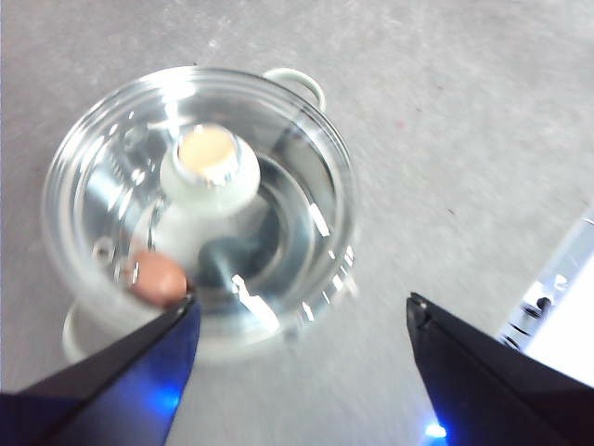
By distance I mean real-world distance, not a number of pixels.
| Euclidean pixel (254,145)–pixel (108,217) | 0.151m |
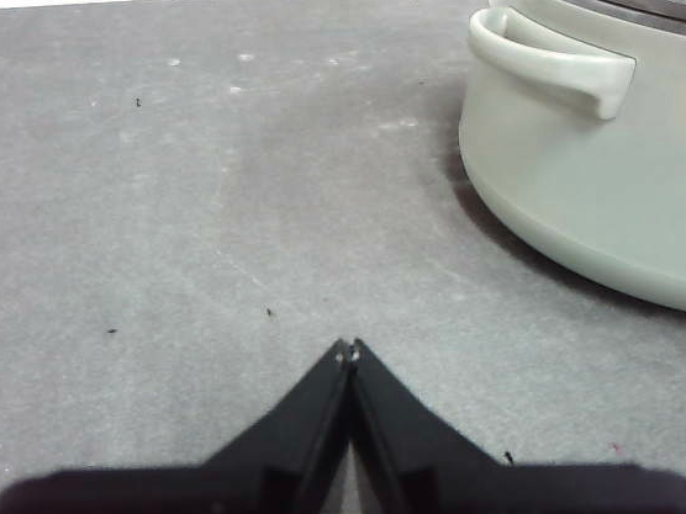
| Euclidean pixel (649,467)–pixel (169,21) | 0.575m |
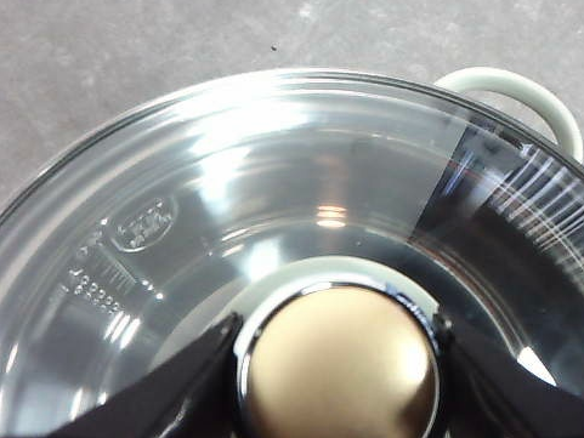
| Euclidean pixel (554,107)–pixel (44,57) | 0.324m |
